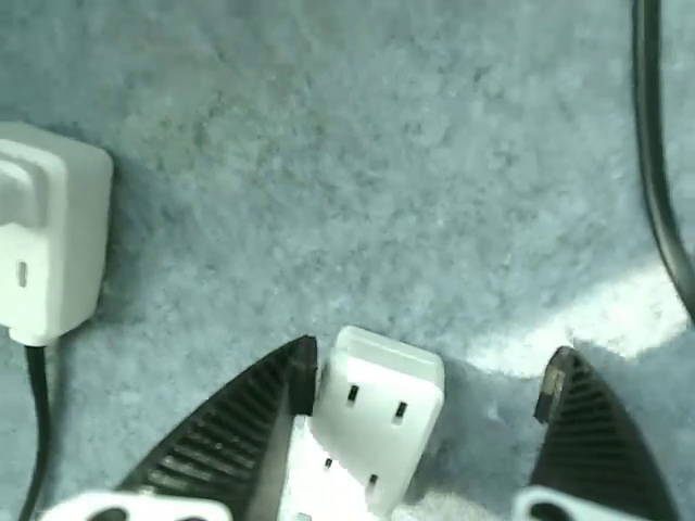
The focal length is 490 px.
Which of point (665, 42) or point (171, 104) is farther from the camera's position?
point (171, 104)

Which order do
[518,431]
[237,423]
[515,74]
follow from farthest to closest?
[518,431] > [515,74] > [237,423]

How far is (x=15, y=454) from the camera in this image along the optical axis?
172mm

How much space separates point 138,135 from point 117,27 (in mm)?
27

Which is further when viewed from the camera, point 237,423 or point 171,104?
point 171,104

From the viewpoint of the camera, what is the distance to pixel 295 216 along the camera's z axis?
133 mm

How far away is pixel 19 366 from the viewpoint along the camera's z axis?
0.532 ft

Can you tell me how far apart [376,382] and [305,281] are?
35 mm

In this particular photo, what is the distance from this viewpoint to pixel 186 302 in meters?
0.14

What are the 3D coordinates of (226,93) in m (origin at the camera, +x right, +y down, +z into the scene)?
(-0.035, -0.043, 0.127)

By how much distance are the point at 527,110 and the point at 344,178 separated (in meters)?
0.05

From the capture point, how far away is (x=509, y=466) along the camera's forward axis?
142mm

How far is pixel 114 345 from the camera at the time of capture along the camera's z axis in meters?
0.15

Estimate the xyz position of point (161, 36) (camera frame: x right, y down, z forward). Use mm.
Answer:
(-51, -57, 125)

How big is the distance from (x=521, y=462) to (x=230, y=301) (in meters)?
0.10

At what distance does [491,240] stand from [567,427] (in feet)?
0.17

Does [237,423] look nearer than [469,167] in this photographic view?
Yes

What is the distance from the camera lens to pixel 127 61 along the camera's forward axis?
12.9 centimetres

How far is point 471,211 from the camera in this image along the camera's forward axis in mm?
125

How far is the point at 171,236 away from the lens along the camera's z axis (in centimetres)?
14.0

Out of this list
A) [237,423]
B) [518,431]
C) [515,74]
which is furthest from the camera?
[518,431]

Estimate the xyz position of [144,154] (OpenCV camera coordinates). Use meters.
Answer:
(-0.059, -0.029, 0.135)

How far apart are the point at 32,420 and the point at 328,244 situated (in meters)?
0.12
